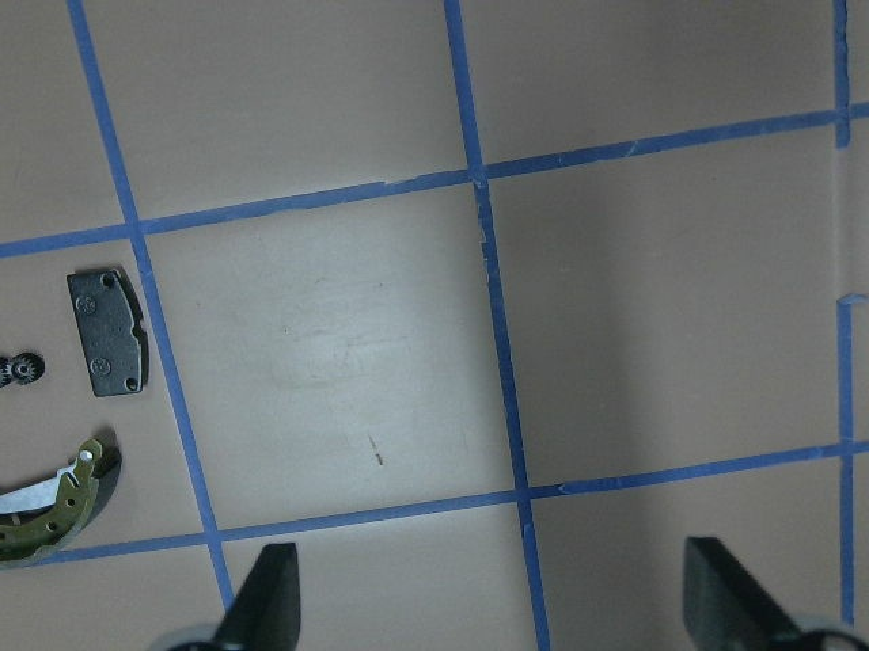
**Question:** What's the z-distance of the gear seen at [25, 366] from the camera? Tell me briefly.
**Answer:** Somewhere near 44.9 centimetres.

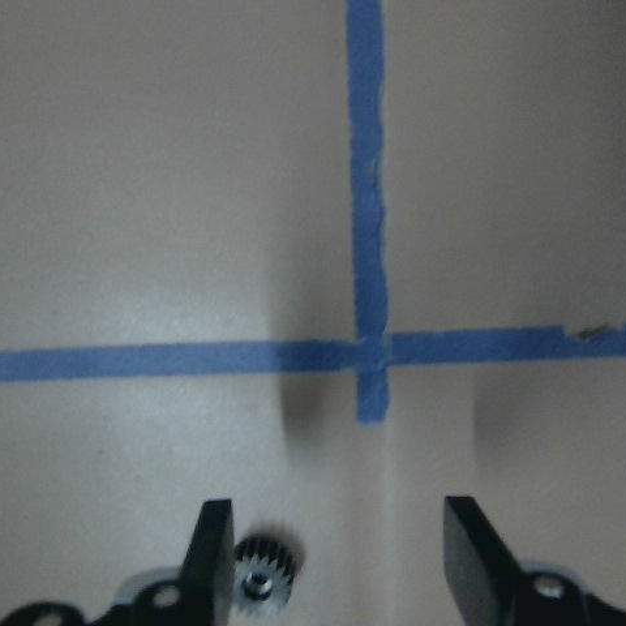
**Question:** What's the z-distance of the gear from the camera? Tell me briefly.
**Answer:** Somewhere near 19.1 centimetres.

